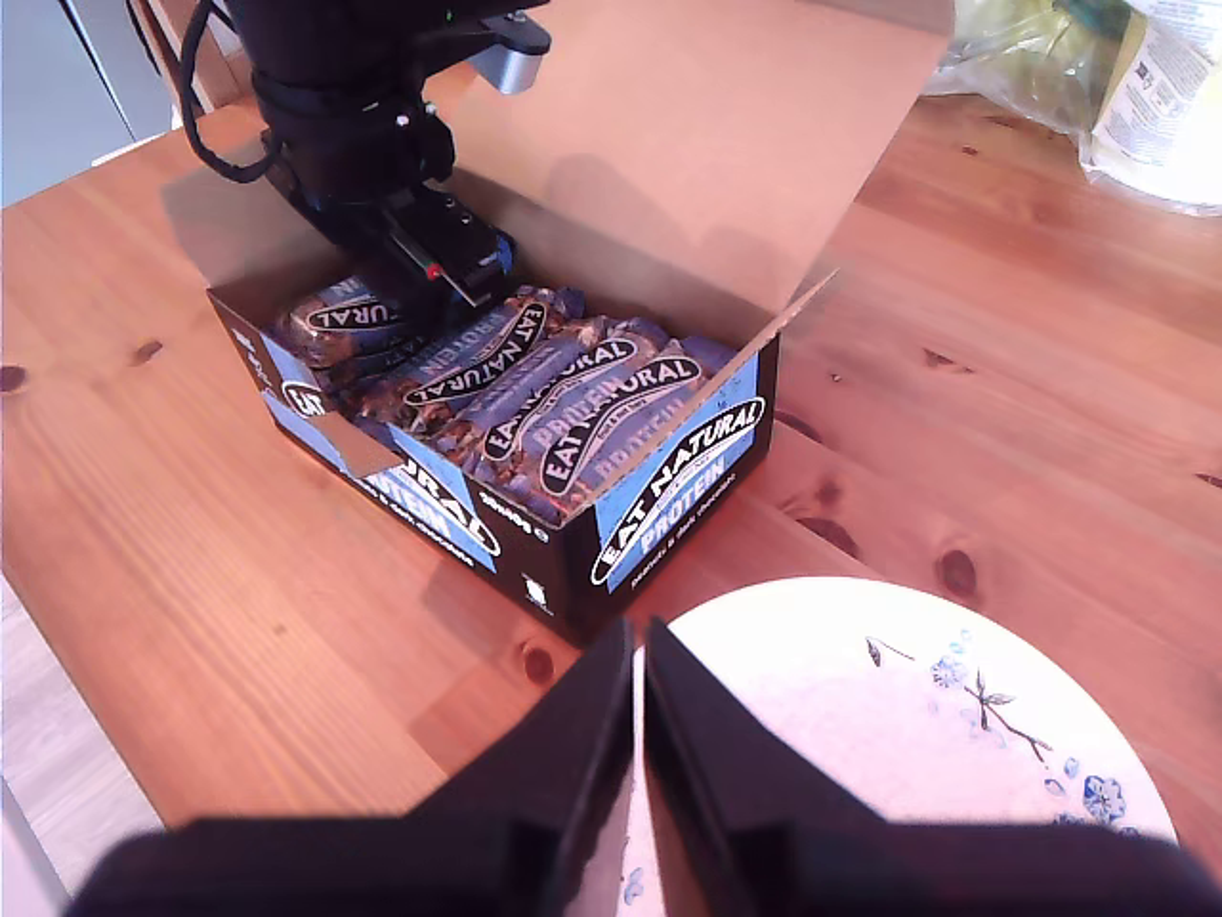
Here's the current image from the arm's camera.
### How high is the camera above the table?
approximately 32.4 centimeters

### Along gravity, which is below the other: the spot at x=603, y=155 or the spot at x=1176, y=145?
the spot at x=1176, y=145

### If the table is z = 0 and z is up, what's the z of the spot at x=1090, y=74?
approximately 5.2 centimeters

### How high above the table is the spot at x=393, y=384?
approximately 3.1 centimeters

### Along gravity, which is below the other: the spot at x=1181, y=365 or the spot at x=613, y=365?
the spot at x=1181, y=365

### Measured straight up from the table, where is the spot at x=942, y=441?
approximately 0.0 centimeters

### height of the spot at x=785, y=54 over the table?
approximately 14.8 centimeters

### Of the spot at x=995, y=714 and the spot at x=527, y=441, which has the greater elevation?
the spot at x=527, y=441

